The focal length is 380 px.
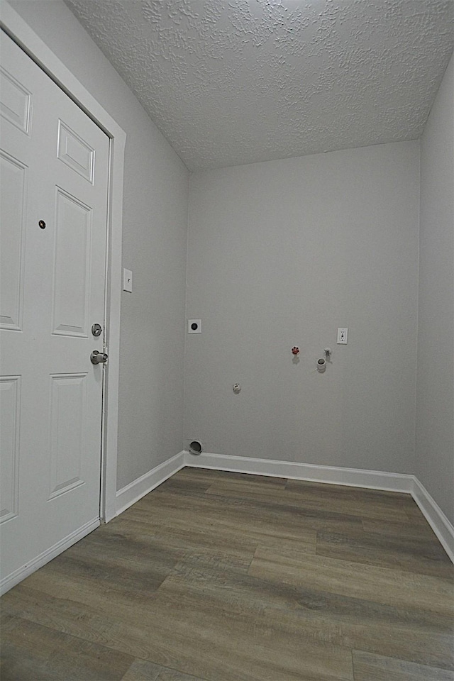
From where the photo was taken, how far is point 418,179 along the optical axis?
266 cm

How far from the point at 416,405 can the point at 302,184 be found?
1.81 m

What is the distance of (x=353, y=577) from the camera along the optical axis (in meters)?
1.57

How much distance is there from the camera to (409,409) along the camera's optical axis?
2.62m

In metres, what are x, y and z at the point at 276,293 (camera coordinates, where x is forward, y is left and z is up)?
(2.95, -0.38, 0.36)

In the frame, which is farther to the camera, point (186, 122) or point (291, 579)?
point (186, 122)

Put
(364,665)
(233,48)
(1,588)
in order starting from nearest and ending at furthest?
(364,665) → (1,588) → (233,48)

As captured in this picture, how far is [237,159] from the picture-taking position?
299 cm

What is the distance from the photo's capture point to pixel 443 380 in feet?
6.56

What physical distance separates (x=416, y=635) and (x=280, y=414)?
67.7 inches

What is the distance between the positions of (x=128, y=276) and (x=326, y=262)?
1.46 meters

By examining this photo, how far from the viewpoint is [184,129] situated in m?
2.60

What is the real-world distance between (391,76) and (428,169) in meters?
0.65

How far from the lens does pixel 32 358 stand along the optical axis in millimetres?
1539

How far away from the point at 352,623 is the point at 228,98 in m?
2.61

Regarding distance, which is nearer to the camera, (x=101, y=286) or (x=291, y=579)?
(x=291, y=579)

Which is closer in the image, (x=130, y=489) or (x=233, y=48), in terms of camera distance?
(x=233, y=48)

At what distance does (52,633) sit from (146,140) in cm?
251

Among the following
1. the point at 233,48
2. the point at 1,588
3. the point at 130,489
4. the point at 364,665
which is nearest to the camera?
the point at 364,665

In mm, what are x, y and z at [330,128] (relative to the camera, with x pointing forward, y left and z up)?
(2559, -689, 1413)

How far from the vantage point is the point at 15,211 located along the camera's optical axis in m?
1.45

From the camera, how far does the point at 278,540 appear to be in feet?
6.09

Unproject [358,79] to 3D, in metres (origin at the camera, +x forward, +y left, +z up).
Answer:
(2.10, -0.72, 1.43)
